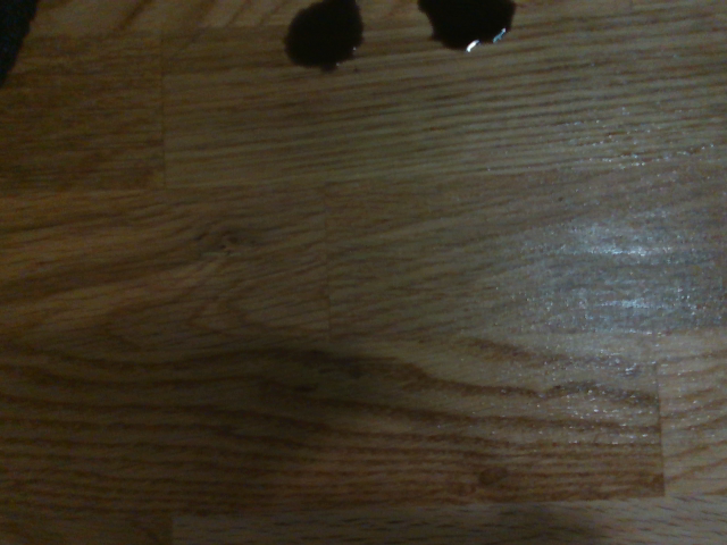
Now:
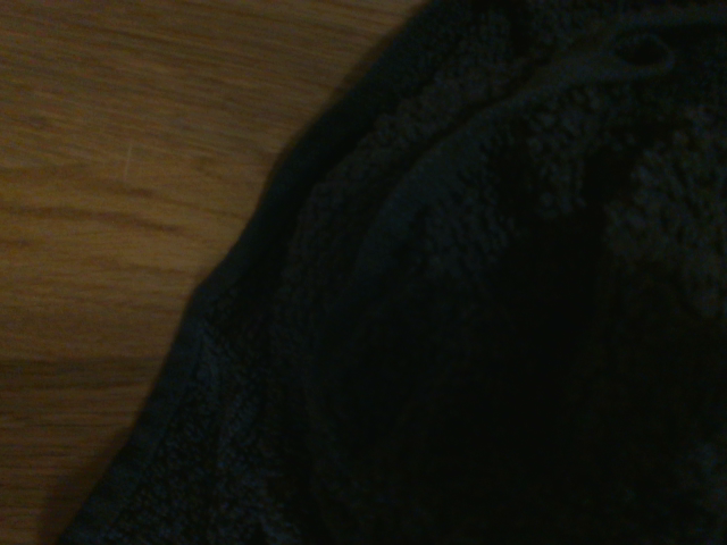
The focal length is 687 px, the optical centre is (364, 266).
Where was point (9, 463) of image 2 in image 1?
out of view
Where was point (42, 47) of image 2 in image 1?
out of view
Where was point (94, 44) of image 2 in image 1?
out of view
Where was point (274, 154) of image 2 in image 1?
out of view
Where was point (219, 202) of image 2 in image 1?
out of view
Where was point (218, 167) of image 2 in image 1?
out of view
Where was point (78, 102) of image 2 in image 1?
out of view
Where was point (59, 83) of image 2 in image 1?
out of view
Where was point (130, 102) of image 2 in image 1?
out of view
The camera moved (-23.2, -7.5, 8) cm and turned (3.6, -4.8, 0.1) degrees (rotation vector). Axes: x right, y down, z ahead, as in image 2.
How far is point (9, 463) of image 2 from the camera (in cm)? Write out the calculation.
Match in image 1: out of view, so can't triangulate
Depth by eye ≈ 17.8 cm
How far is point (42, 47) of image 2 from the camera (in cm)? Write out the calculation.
Match in image 1: out of view, so can't triangulate
Depth by eye ≈ 18.5 cm
